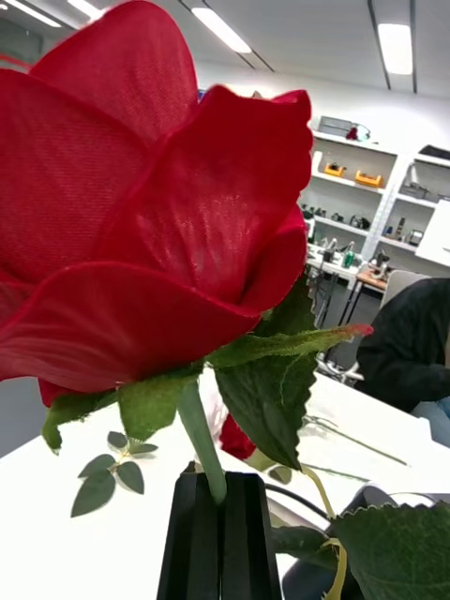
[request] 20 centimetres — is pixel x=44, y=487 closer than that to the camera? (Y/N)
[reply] N
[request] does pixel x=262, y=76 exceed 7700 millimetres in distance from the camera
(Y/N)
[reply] N
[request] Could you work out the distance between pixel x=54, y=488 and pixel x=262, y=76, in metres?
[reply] 6.643 metres
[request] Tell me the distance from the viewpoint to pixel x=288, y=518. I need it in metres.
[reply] 0.545 metres
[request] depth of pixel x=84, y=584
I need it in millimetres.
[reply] 404 millimetres
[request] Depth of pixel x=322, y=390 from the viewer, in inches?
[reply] 29.8 inches
